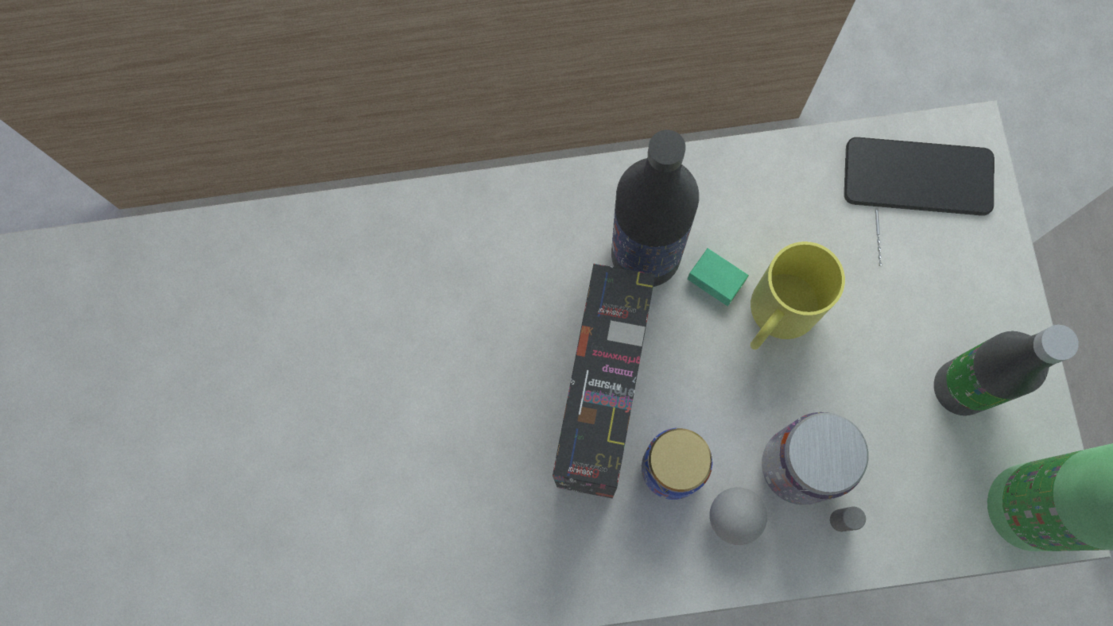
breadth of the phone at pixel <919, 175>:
7.8 centimetres
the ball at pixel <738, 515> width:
5.5 centimetres
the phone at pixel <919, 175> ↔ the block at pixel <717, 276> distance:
25.4 centimetres
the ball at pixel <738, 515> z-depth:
101.3 centimetres
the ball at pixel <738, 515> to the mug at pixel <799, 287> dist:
26.1 centimetres
